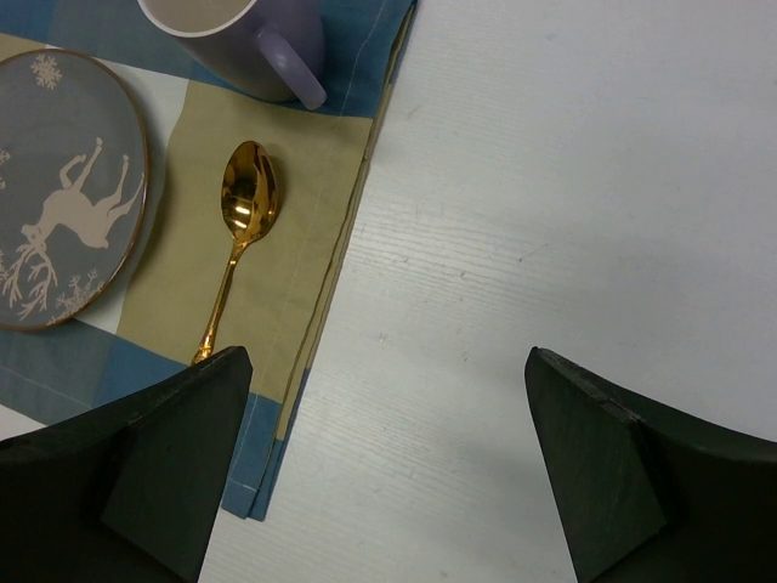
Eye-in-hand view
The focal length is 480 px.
Would moving the gripper 23 centimetres in its pointing direction leave it still before the spoon? Answer yes or no. No.
Estimate the distance from the fingertips to the mug. Report lengths in centimetres. About 18.1 centimetres.
Is the grey-blue patterned plate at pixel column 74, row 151 beyond where the jaws end up after a 40 centimetres advance along their pointing direction? Answer yes or no. No.
Need the left-right offset of the grey-blue patterned plate wrt the fingertips. Report lengths in centimetres. 23.7 centimetres to the left.
What's the sideways correction so the jaws line up with the spoon, in centimetres? 8.7 centimetres to the left.
